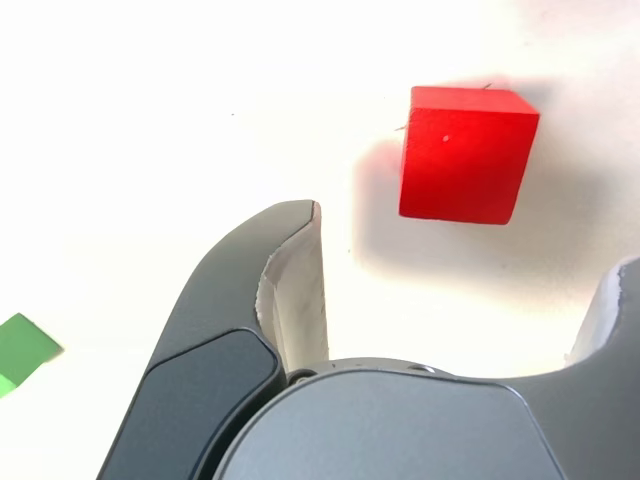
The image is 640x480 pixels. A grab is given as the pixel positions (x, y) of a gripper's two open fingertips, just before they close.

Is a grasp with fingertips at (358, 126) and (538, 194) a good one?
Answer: Yes

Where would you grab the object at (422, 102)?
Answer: [[378, 139], [534, 149]]

